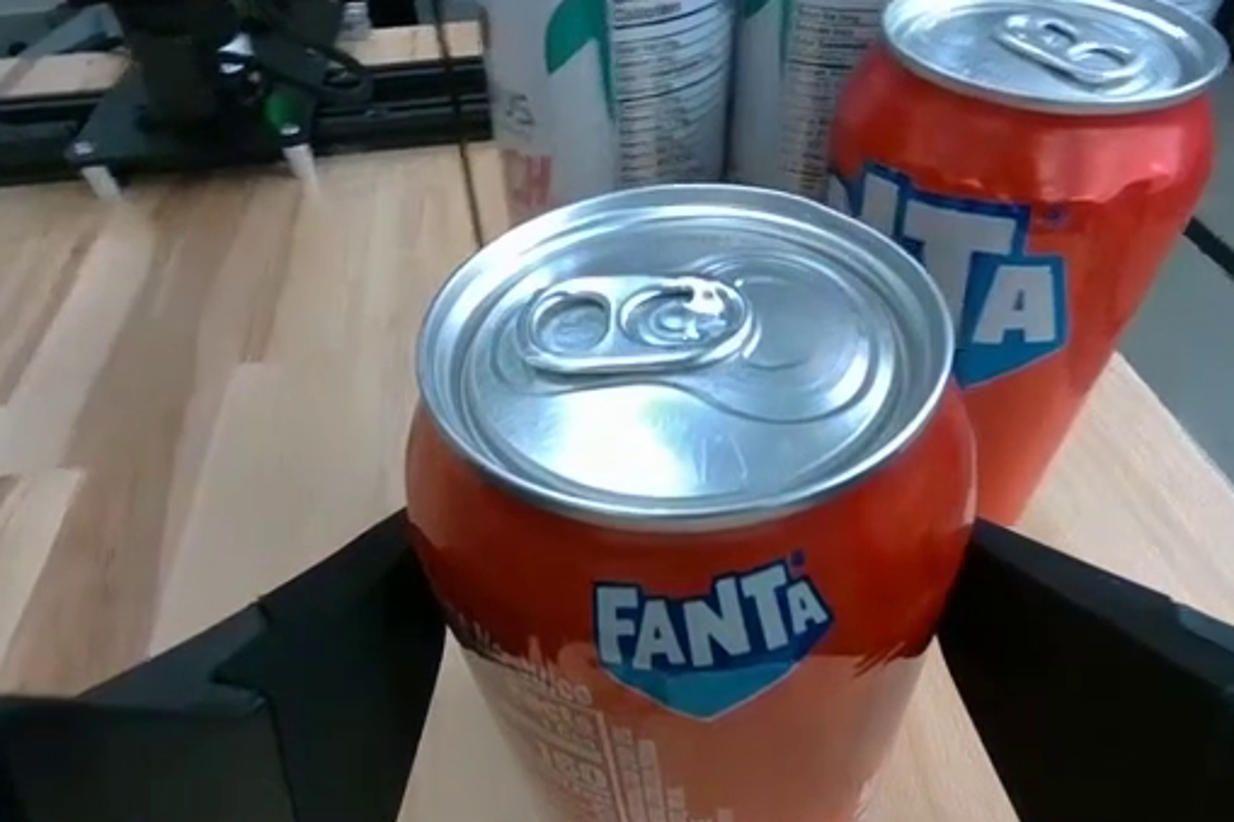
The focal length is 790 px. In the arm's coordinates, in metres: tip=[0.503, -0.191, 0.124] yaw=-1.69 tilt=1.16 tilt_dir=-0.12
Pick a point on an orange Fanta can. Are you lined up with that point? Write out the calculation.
Orange Fanta can: at (687, 498)
Going straight down, the gripper lands at: (707, 533)
Offset right in the image ~ -0.005 m
Offset up in the image ~ -0.023 m (as if seen from straight overhead; perspective puts the point's pixel above the landing spot)
Image right, in the arm's axes = (cos(yaw), sin(yaw)) = (cos(-1.69), sin(-1.69)) = (-0.119, -0.993)
Image up, in the arm's axes = (-sin(yaw), cos(yaw)) = (0.993, -0.119)
Move = offset right * image right + offset up * image up = -0.005 * (-0.119, -0.993) + (-0.023) * (0.993, -0.119) = (-0.022, 0.008) m
Target = tip + move = (0.503, -0.191) + (-0.022, 0.008) = (0.481, -0.183) m
Length of the move = sqrt((-0.022)**2 + 0.008**2) = 0.023 m
Lined up (within 0.02 m)? 0.023 >= 0.02, so no
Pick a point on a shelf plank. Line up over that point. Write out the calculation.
Shelf plank: at (1198, 534)
Going straight down, the gripper lands at: (707, 533)
Offset right in the image ~ 0.137 m
Offset up in the image ~ 0.058 m
Image right, in the arm's axes = (cos(yaw), sin(yaw)) = (cos(-1.69), sin(-1.69)) = (-0.119, -0.993)
Image up, in the arm's axes = (-sin(yaw), cos(yaw)) = (0.993, -0.119)
Move = offset right * image right + offset up * image up = 0.137 * (-0.119, -0.993) + 0.058 * (0.993, -0.119) = (0.041, -0.143) m
Target = tip + move = (0.503, -0.191) + (0.041, -0.143) = (0.544, -0.334) m
Length of the move = sqrt(0.041**2 + (-0.143)**2) = 0.149 m
Lined up already (within 0.02 m)? 0.149 >= 0.02, so no
